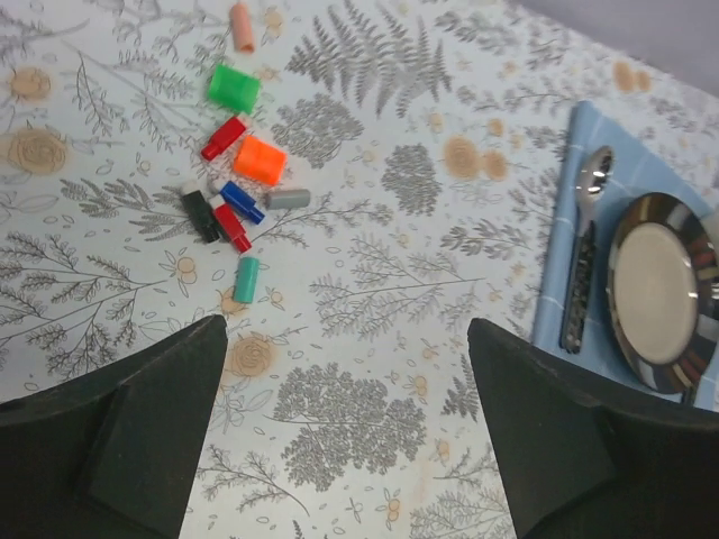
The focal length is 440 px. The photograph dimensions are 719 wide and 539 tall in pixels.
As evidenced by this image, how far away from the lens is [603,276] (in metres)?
0.460

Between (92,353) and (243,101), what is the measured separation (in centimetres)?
18.5

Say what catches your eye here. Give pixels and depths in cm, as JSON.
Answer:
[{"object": "steel plate", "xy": [663, 292], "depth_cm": 50.4}, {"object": "spoon", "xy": [584, 241], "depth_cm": 44.7}]

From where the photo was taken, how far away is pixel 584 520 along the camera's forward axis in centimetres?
7.7

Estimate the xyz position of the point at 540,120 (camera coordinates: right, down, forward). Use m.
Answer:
(0.195, -0.157, 0.448)

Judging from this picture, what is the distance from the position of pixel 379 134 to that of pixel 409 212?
68 millimetres

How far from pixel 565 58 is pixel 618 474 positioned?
52.3cm

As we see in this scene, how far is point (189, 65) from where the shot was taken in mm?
294

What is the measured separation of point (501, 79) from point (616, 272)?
235mm

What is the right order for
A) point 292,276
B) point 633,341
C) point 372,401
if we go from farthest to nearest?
point 633,341
point 372,401
point 292,276

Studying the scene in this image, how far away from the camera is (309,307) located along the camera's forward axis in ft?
1.051

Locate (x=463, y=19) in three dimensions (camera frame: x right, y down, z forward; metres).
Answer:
(0.106, -0.239, 0.411)

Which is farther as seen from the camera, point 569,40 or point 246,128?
point 569,40

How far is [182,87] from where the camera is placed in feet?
0.954

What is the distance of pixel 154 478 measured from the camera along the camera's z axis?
97 mm

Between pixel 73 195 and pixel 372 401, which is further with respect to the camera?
pixel 372 401

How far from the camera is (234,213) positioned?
29.9cm

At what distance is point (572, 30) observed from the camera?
1.588 feet
